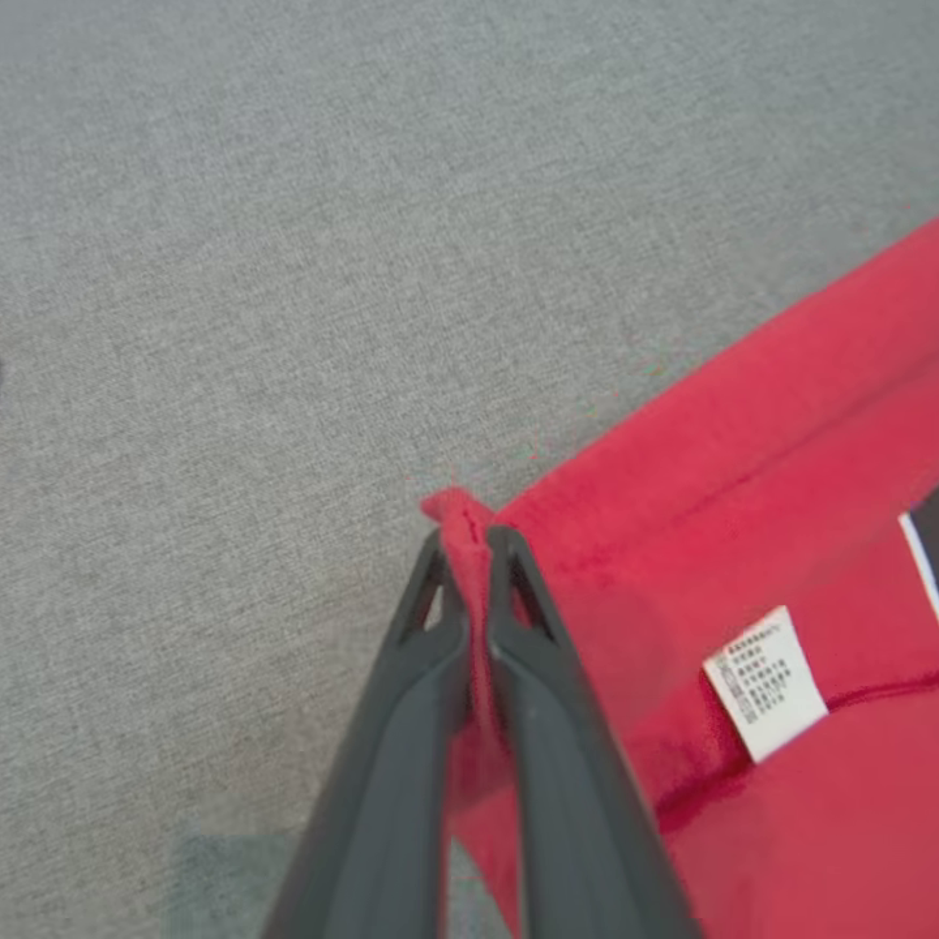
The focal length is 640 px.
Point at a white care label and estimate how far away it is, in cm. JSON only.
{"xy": [766, 681], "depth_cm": 16.2}
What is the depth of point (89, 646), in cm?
16.6
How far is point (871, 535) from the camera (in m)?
0.17
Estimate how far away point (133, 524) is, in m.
0.17
